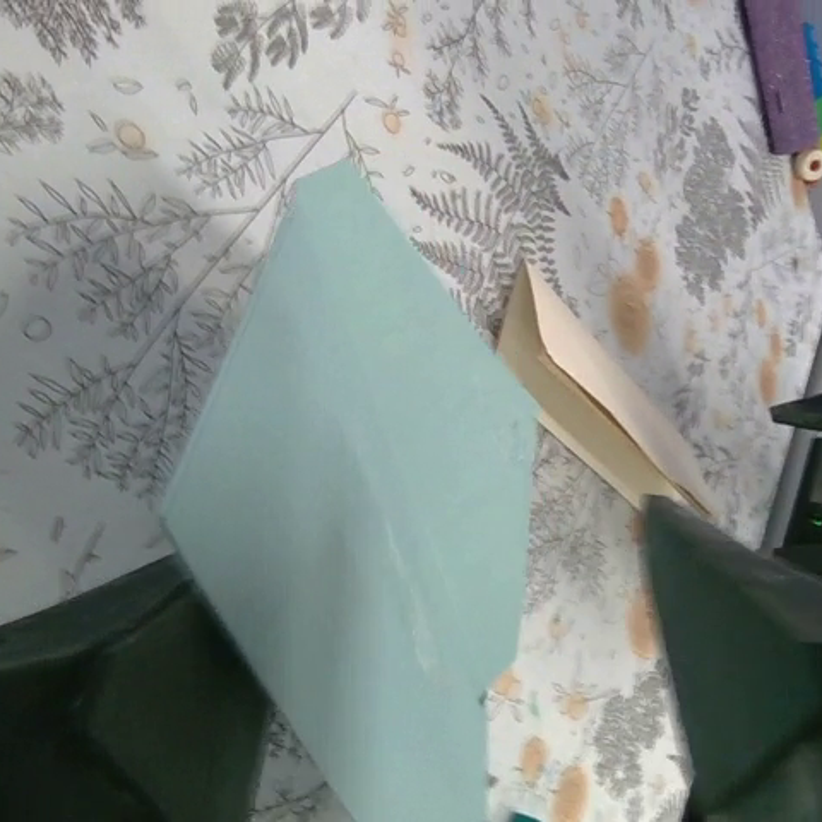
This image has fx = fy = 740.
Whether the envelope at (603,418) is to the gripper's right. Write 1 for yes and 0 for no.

1

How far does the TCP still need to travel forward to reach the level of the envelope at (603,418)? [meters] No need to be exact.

0.14 m

